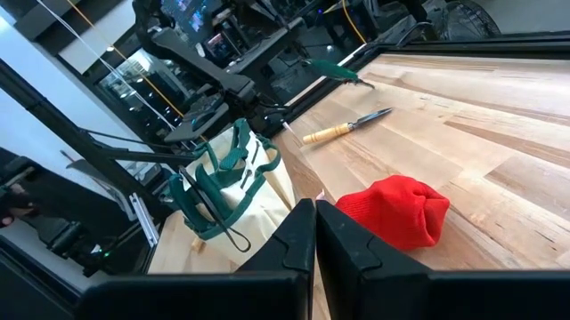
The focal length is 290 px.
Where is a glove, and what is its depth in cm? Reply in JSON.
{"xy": [398, 208], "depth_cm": 24.3}
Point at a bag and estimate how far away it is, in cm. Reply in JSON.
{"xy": [236, 183], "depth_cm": 32.8}
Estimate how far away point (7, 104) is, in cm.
285.8
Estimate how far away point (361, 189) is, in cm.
38.9
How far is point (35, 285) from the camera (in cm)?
218.5
